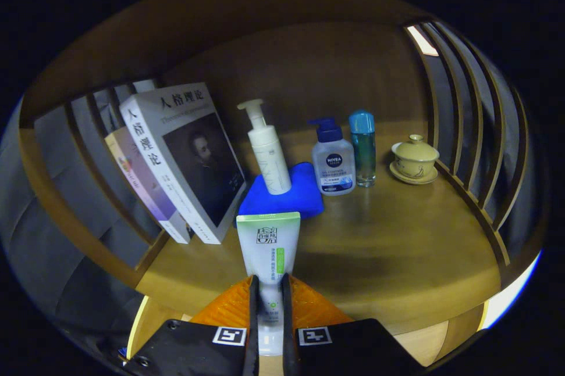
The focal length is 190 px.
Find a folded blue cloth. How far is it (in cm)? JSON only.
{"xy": [298, 200], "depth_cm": 28.0}
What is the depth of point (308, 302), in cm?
9.7
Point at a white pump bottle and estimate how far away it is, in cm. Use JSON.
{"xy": [267, 150], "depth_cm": 27.9}
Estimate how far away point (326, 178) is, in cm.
27.9
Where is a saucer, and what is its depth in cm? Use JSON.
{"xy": [415, 181], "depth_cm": 24.6}
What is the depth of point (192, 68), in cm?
27.8
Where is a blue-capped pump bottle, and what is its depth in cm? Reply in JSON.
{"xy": [333, 160], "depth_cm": 25.6}
